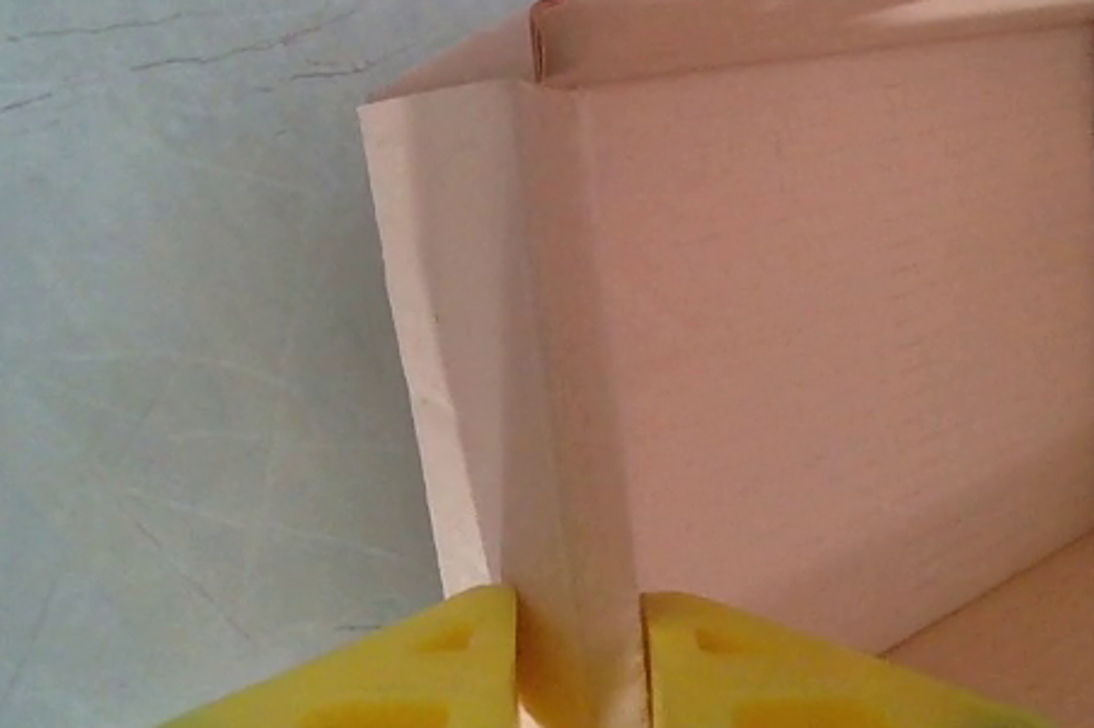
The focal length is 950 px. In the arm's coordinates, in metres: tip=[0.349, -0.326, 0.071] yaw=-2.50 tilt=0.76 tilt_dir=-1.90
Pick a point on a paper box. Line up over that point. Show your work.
Paper box: at (768, 279)
Going straight down, the gripper lands at: (366, 523)
Error right in the picture: about 0.048 m
Error up in the picture: about 0.033 m
Picture right, in the arm's axes = (cos(yaw), sin(yaw)) = (cos(-2.50), sin(-2.50)) = (-0.801, -0.598)
Picture up, in the arm's axes = (-sin(yaw), cos(yaw)) = (0.598, -0.801)
Move = error right * picture right + error up * picture up = 0.048 * (-0.801, -0.598) + 0.033 * (0.598, -0.801) = (-0.019, -0.055) m
Target = tip + move = (0.349, -0.326) + (-0.019, -0.055) = (0.330, -0.381) m
Length of the move = sqrt((-0.019)^2 + (-0.055)^2) = 0.058 m
Already lined up (within 0.02 m)? 0.058 >= 0.02, so no
